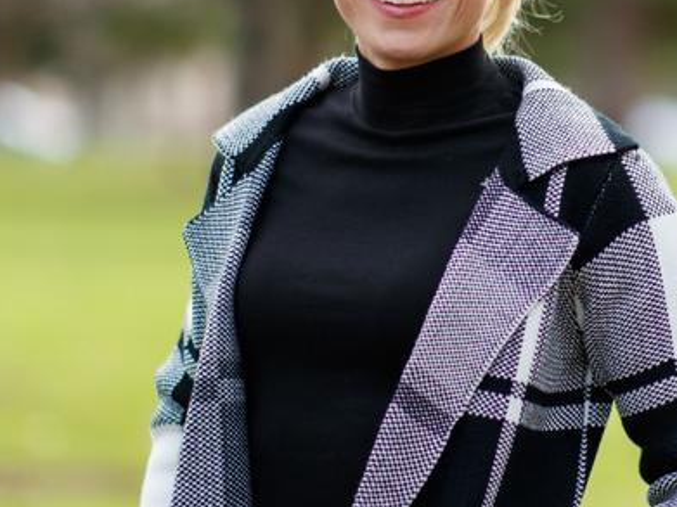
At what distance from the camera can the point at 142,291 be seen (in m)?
20.1

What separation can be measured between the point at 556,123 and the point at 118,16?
1372 inches

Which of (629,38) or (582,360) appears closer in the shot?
(582,360)

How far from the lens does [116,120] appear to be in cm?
6989

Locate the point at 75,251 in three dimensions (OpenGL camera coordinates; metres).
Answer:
(-3.20, 0.02, -24.85)

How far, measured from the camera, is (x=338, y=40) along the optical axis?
27412 mm

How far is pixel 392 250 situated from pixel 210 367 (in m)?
0.30

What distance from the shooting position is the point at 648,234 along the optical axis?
7.95 ft

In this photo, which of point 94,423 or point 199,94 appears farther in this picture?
point 199,94

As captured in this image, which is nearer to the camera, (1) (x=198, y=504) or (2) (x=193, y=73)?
(1) (x=198, y=504)

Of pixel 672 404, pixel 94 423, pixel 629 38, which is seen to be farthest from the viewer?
pixel 629 38

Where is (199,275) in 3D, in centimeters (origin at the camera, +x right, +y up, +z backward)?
(-19, -3, -279)

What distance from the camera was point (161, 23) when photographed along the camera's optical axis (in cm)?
3745

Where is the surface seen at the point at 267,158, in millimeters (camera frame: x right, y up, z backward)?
(-96, 129, -2766)

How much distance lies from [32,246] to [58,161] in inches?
712

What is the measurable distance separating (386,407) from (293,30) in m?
6.47

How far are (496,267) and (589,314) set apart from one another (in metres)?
0.12

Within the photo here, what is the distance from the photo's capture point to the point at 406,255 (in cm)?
253

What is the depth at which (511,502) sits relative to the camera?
2457 mm

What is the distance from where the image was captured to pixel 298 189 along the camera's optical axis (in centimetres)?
273

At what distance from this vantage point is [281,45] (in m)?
8.21

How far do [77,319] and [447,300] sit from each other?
15.3 meters

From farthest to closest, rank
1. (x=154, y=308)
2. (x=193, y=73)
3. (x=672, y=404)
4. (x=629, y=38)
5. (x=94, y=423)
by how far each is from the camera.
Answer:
(x=193, y=73) > (x=629, y=38) > (x=154, y=308) > (x=94, y=423) > (x=672, y=404)
